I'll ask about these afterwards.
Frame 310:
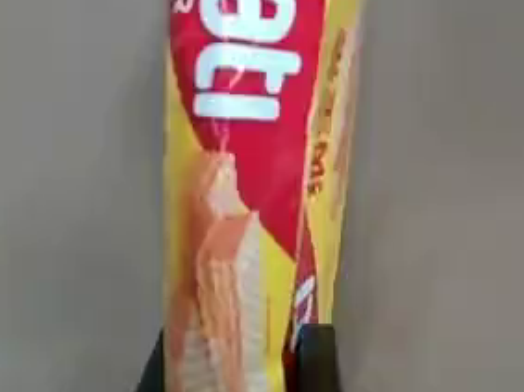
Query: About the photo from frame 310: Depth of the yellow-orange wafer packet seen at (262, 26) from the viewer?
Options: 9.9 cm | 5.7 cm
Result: 9.9 cm
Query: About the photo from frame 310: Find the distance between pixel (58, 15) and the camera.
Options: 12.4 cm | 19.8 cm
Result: 19.8 cm
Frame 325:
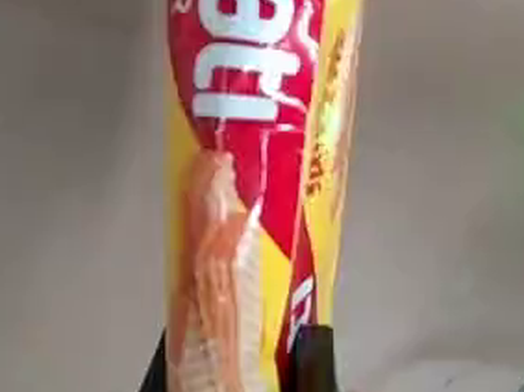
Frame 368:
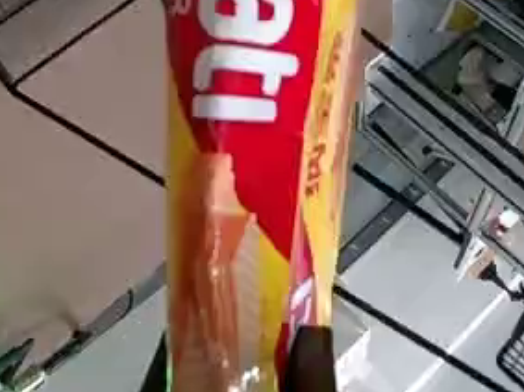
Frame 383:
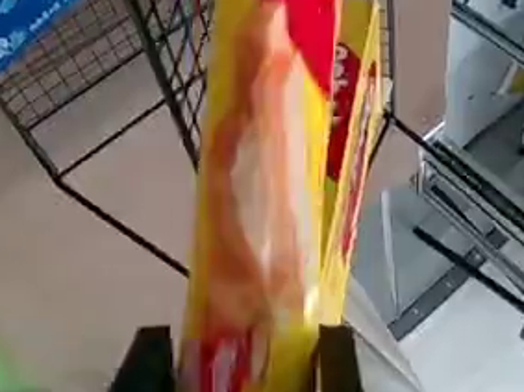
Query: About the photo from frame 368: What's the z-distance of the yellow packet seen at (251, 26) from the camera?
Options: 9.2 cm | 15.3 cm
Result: 9.2 cm
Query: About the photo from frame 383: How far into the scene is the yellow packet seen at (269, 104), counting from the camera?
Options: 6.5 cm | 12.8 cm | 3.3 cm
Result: 12.8 cm
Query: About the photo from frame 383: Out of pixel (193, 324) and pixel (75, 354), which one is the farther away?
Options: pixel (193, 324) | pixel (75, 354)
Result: pixel (75, 354)
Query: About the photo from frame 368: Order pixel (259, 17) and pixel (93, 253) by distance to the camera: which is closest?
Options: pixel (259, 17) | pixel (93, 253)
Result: pixel (259, 17)
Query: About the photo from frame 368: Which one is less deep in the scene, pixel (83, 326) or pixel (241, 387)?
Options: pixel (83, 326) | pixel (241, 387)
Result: pixel (241, 387)
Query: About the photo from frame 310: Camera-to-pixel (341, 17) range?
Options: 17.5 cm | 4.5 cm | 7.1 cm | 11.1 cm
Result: 11.1 cm
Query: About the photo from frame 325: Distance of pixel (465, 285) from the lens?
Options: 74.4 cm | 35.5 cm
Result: 74.4 cm
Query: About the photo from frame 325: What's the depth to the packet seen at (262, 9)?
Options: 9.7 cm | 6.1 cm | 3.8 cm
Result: 9.7 cm
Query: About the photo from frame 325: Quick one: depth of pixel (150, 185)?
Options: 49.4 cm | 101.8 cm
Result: 49.4 cm
